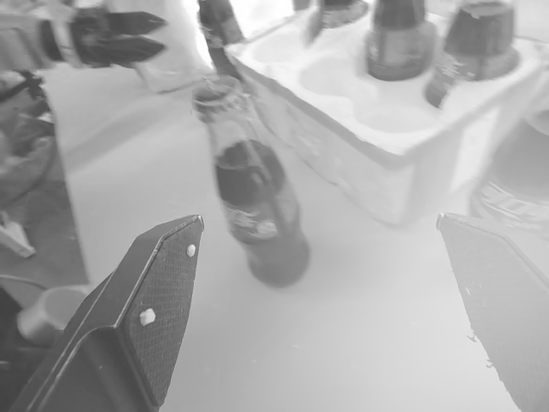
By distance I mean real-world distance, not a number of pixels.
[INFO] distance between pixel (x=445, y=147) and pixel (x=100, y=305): 241 mm
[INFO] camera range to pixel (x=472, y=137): 248 mm
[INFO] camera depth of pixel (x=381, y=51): 306 mm
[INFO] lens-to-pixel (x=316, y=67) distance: 324 mm
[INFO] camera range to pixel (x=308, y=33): 369 mm
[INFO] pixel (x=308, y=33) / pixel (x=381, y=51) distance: 99 mm
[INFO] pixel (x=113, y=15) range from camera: 374 mm
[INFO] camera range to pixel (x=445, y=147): 236 mm
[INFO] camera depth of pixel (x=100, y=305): 60 mm
